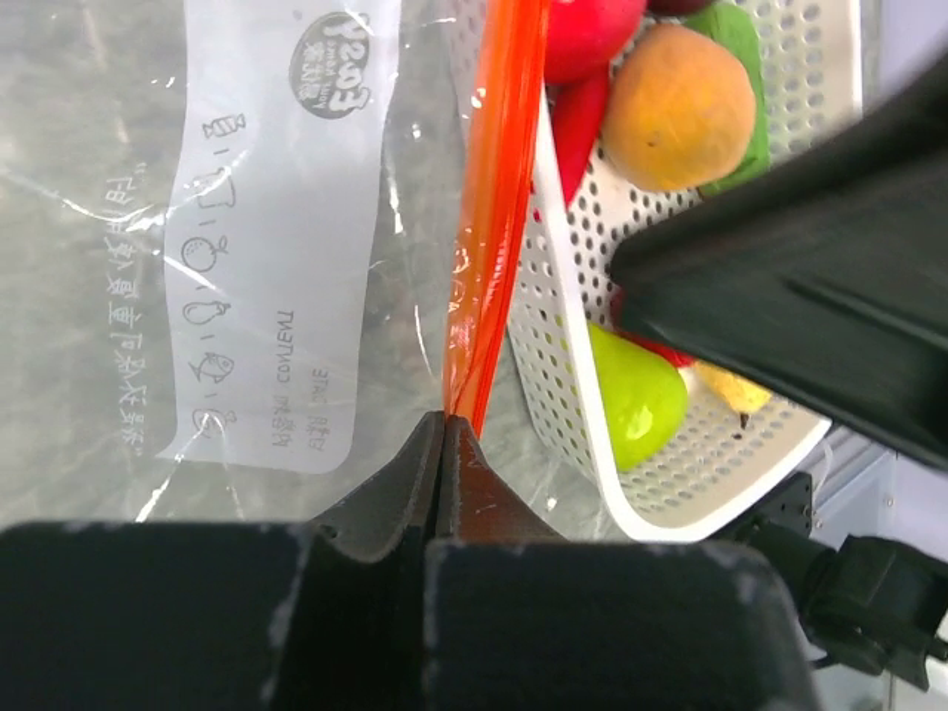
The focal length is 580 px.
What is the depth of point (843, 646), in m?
0.383
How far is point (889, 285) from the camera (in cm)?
11.4
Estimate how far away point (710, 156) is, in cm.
28.3
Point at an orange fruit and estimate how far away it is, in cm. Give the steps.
Location: (683, 104)
Edges: (612, 91), (750, 137)
Apparent span = √((750 − 612)² + (137 − 91)²) = 145 px
Real span ≈ 7.2 cm
Distance = focal length × real span / apparent span = 580 × 7.2 / 145 = 28.8 cm
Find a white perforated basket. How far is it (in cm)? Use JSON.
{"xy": [716, 467], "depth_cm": 34.6}
